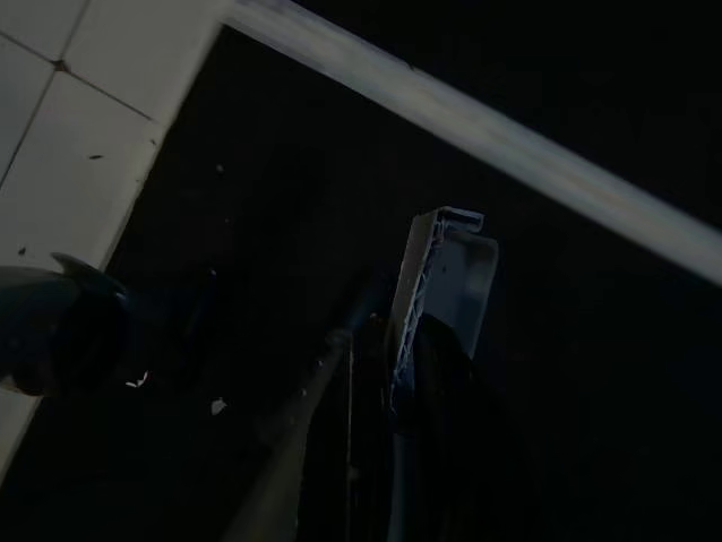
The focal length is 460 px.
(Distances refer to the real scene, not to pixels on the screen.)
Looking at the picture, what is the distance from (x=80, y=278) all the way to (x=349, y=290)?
1.208ft

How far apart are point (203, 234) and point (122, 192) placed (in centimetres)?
13.1

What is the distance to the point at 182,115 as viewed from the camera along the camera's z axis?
0.641 m

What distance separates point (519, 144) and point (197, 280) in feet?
1.640

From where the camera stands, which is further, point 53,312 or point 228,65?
point 228,65

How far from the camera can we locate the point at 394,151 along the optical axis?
0.654 meters

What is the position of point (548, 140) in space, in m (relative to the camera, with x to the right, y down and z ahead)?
(0.267, -0.186, 0.645)

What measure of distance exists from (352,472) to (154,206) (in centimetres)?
66.9

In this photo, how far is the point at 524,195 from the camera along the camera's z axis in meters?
0.654

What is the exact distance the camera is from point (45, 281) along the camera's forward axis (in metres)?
0.325

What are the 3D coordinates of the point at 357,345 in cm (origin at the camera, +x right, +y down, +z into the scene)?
(-0.1, 1.5, 9.2)

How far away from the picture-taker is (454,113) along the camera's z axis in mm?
639

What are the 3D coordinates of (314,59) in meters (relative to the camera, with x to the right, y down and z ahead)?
(-0.065, -0.295, 0.629)

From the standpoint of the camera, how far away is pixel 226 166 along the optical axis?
642 mm

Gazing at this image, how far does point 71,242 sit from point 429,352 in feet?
2.392

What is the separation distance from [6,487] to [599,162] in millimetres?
1030

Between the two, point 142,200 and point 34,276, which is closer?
point 34,276

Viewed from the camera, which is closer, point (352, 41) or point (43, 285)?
point (43, 285)

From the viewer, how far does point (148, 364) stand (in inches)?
20.50

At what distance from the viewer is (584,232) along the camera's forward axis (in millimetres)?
659

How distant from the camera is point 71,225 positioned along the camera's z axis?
26.20 inches
